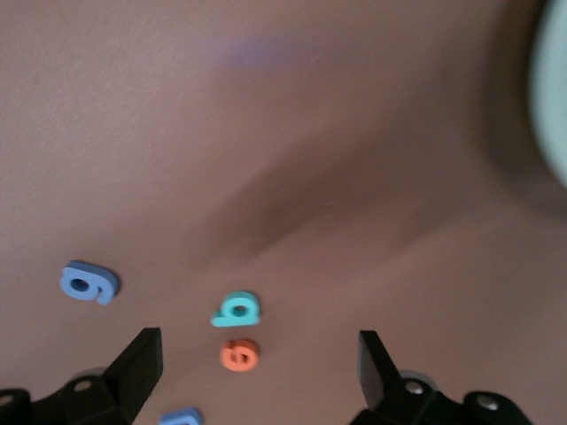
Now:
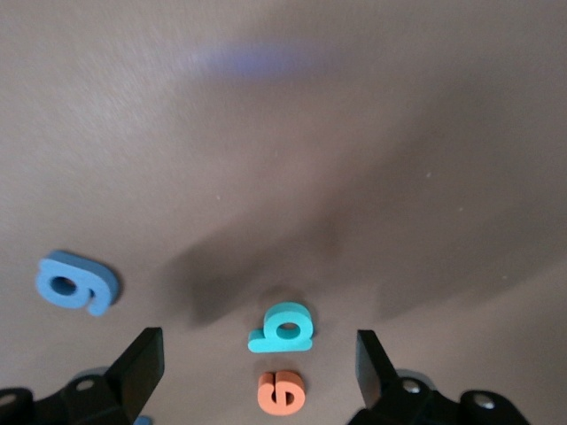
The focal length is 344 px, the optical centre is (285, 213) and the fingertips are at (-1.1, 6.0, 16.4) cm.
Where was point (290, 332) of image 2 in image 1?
[242, 312]
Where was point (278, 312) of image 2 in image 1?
[232, 299]
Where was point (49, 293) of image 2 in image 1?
[69, 290]
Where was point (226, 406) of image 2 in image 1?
[198, 366]
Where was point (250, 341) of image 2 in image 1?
[212, 319]
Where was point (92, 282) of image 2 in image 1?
[100, 282]
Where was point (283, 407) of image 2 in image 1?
[240, 365]
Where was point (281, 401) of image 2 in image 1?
[238, 361]
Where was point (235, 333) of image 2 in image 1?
[202, 313]
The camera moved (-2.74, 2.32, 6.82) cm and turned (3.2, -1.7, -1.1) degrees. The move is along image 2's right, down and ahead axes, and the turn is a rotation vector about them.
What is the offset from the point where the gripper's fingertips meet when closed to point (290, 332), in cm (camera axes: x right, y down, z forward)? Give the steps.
Match in image 1: (242, 312)
Lens distortion: small
Corrected for the turn = (242, 312) rotated by (-3.2, 1.7, 1.1) degrees = (250, 332)
Shift in x = 250 - 290 = -40 px
Pixels from centre = 250 - 285 = -35 px
Depth = (focal length * move right - pixels from centre * move ahead) / shift = (344 * (-2.74) - (-35) * 6.82) / (-40) = (-942.56 - (-238.7)) / (-40) = -703.86 / (-40) = 17.6 cm
Right of the camera = (x - centre x) * depth / focal length = (290 - 285) * 17.6 / 344 = 0.3 cm
Down from the camera = (y - centre y) * depth / focal length = (332 - 213) * 17.6 / 344 = 6.1 cm
Offset = (right, down, depth) - fingertips = (0.3, 6.1, 17.6) - (-1.1, 6.0, 16.4) = (1.4, 0.1, 1.2) cm
Would the fingertips close on that exact spot? maybe
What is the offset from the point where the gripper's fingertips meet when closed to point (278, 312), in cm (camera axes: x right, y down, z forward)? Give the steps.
Match in image 1: (232, 299)
Lens distortion: small
Corrected for the turn = (232, 299) rotated by (-3.2, 1.7, 1.1) degrees = (240, 318)
Shift in x = 240 - 278 = -38 px
Pixels from centre = 240 - 285 = -45 px
Depth = (focal length * move right - pixels from centre * move ahead) / shift = (344 * (-2.74) - (-45) * 6.82) / (-38) = (-942.56 - (-306.9)) / (-38) = -635.66 / (-38) = 16.7 cm
Right of the camera = (x - centre x) * depth / focal length = (278 - 285) * 16.7 / 344 = -0.3 cm
Down from the camera = (y - centre y) * depth / focal length = (312 - 213) * 16.7 / 344 = 4.8 cm
Offset = (right, down, depth) - fingertips = (-0.3, 4.8, 16.7) - (-1.1, 6.0, 16.4) = (0.8, -1.2, 0.3) cm
Would the fingertips close on that exact spot? maybe
